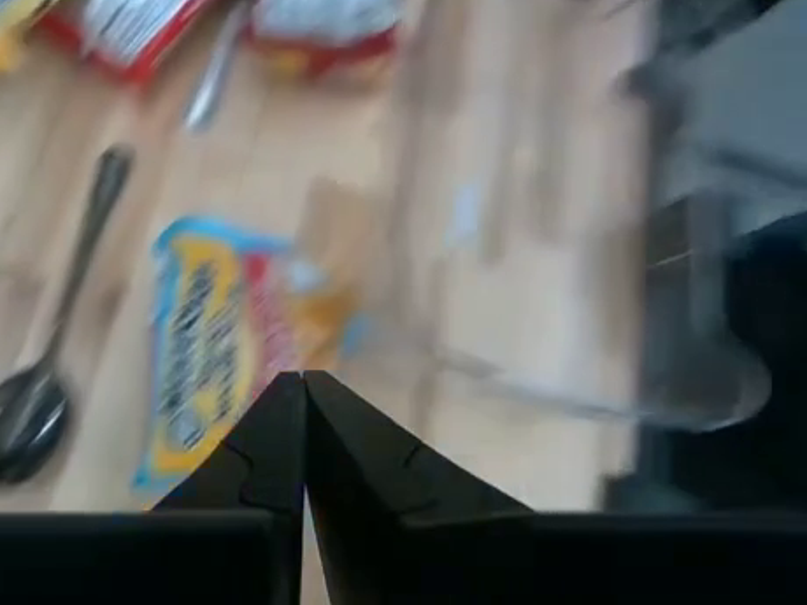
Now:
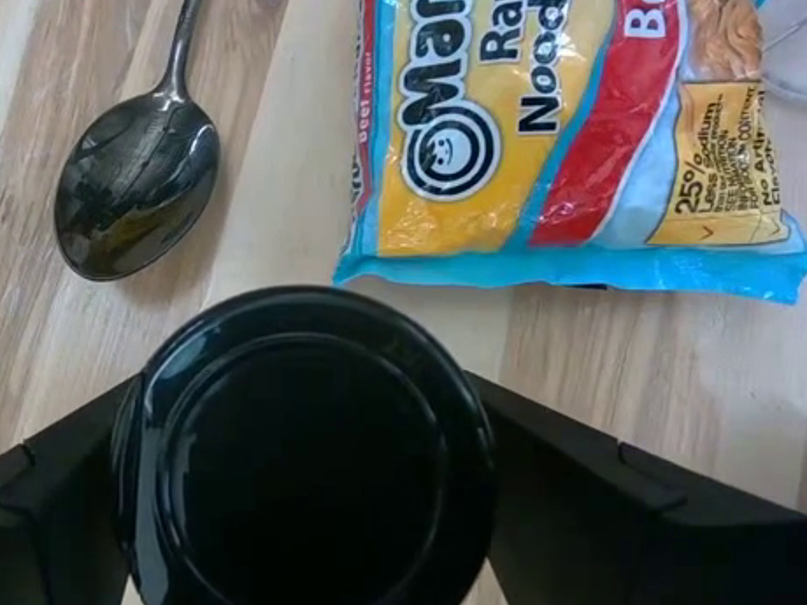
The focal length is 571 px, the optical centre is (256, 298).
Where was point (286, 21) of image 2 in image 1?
[116, 327]
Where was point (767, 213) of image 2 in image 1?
hidden
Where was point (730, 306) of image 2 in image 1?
hidden
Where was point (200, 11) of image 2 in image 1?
[66, 318]
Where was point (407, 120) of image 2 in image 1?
[164, 412]
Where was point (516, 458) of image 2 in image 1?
on the gripper
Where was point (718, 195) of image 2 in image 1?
hidden
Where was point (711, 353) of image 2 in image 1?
hidden
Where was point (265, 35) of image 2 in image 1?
[104, 335]
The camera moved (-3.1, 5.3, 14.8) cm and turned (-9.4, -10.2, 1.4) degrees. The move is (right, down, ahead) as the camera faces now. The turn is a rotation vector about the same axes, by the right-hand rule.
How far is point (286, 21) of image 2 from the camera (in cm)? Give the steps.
Same point in image 1: (116, 327)
Lens distortion: small
With the camera's turn undone = (116, 327) rotated by (9.4, 10.2, -1.4) degrees = (220, 235)
Parallax in y = 235 − 21 = 214 px
Pixels from centre = 235 − 298 = -63 px
Depth = (focal length × move down − pixels from centre × move ahead) / parallax = (571 × 5.3 − (-63) × 14.8) / 214 = (3026.3 − (-932.4)) / 214 = 3958.7 / 214 = 18.5 cm
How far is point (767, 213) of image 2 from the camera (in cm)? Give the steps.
Same point in image 1: hidden, so can't triangulate
Depth ≈ 13.8 cm
